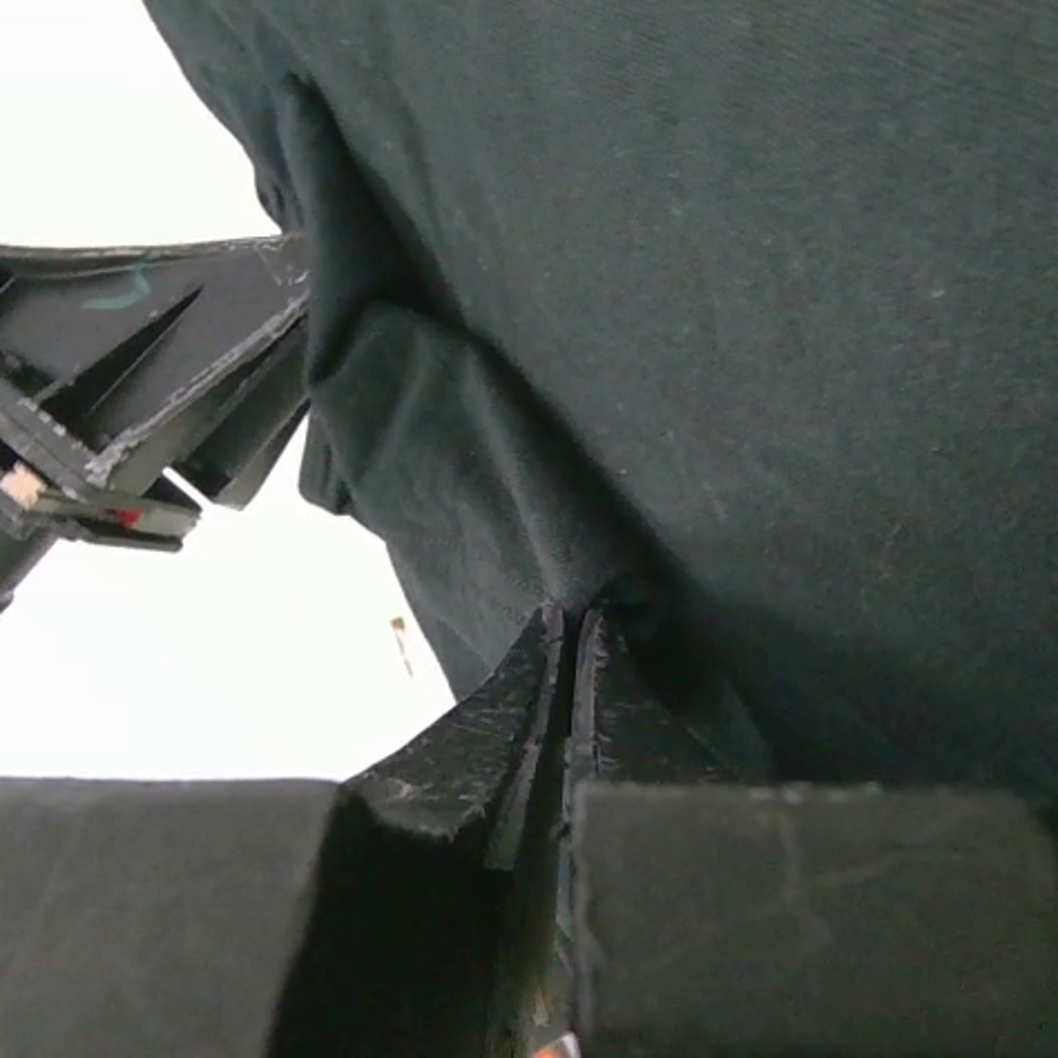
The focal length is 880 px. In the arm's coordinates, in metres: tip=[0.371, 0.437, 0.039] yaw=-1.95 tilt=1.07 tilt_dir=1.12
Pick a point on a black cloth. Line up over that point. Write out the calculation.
Black cloth: at (867, 315)
Spot straight below the gripper: (640, 599)
Error right in the image ~ 0.034 m
Error up in the image ~ 0.078 m
Image right, in the arm's axes = (cos(yaw), sin(yaw)) = (cos(-1.95), sin(-1.95)) = (-0.370, -0.929)
Image up, in the arm's axes = (-sin(yaw), cos(yaw)) = (0.929, -0.370)
Move = error right * image right + error up * image up = 0.034 * (-0.370, -0.929) + 0.078 * (0.929, -0.370) = (0.060, -0.060) m
New position = tip + move = (0.371, 0.437) + (0.060, -0.060) = (0.431, 0.377) m
Length of the move = sqrt(0.060**2 + (-0.060)**2) = 0.085 m
Already lined up (within 0.02 m)? 0.085 >= 0.02, so no
